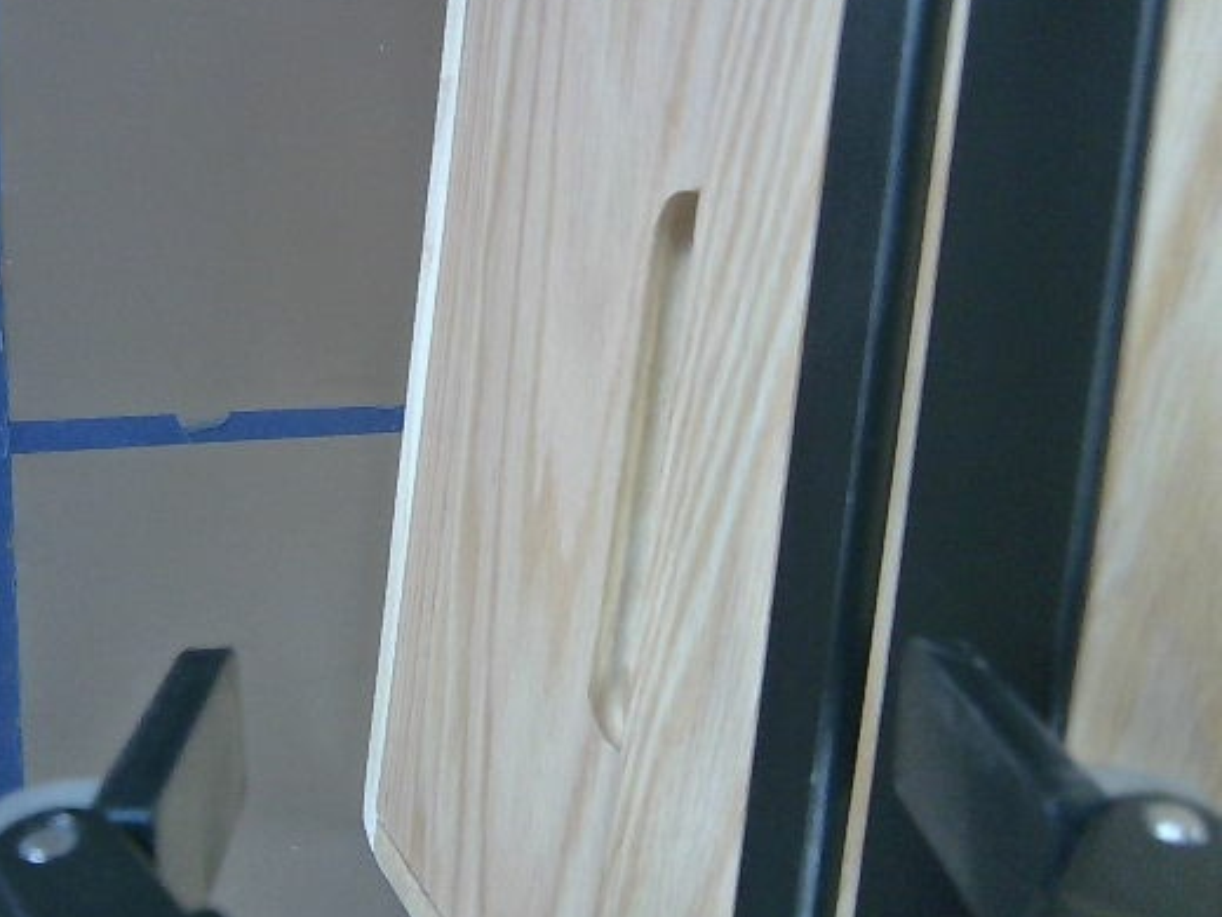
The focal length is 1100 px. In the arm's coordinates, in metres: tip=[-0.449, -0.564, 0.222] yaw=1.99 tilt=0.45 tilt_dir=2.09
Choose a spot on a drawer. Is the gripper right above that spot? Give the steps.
Drawer: pixel (532, 443)
Spot straight below the gripper: (246, 433)
Error right in the picture ≈ 0.056 m
Error up in the picture ≈ 0.009 m
Picture right, in the arm's axes = (cos(yaw), sin(yaw)) = (cos(1.99), sin(1.99)) = (-0.407, 0.913)
Picture up, in the arm's axes = (-sin(yaw), cos(yaw)) = (-0.913, -0.407)
Move = error right × picture right + error up × picture up = 0.056 × (-0.407, 0.913) + 0.009 × (-0.913, -0.407) = (-0.031, 0.047) m
New position = tip + move = (-0.449, -0.564) + (-0.031, 0.047) = (-0.480, -0.517) m
Length of the move = √((-0.031)² + 0.047²) = 0.056 m
Lined up (within 0.02 m)? 0.056 ≥ 0.02, so no
